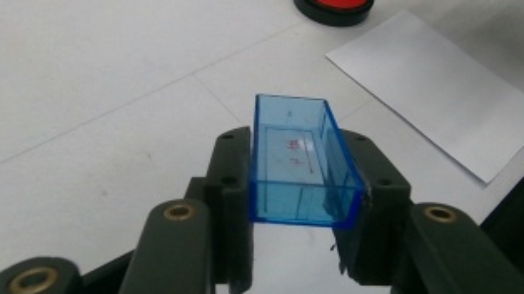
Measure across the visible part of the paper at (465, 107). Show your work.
Real size ≈ 14.6 cm
Endpoints: (369, 32), (520, 149)
Apparent size = sqrt((520 - 369)^2 + (149 - 32)^2) = 191 px
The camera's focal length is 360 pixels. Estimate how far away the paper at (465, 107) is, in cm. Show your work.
Distance from the camera = focal length * real size / apparent size = 360 * 14.6 / 191 = 27.5 cm
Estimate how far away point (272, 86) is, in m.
0.257
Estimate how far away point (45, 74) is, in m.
0.235
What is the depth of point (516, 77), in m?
0.296
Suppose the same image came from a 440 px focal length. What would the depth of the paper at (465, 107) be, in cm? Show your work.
Distance from the camera = focal length * real size / apparent size = 440 * 14.6 / 191 = 33.6 cm
